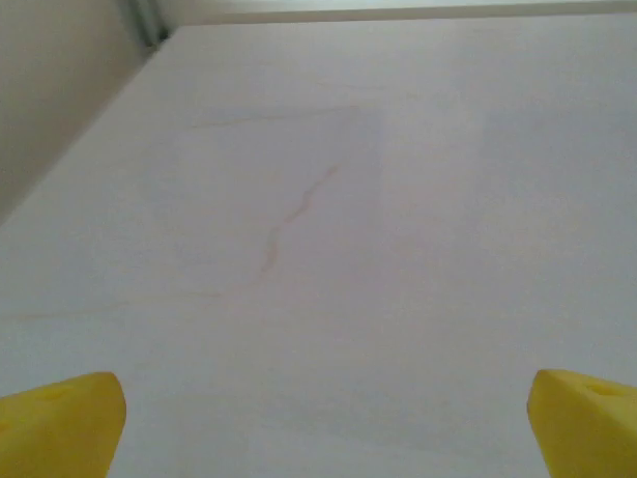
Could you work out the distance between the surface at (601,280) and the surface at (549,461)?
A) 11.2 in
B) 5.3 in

B)

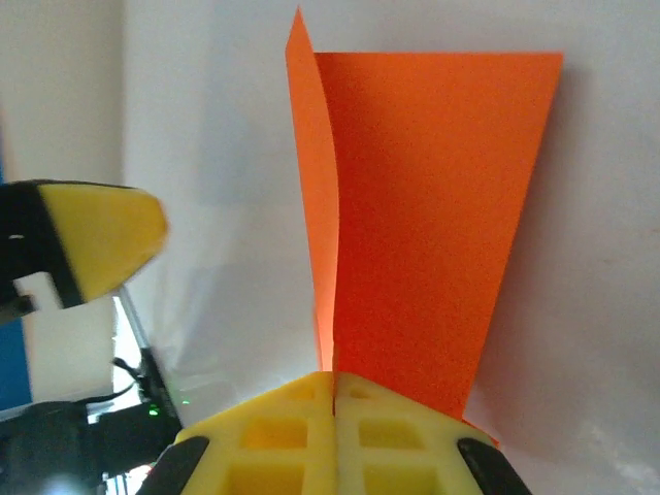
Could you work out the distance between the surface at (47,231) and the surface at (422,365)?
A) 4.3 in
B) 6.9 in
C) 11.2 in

B)

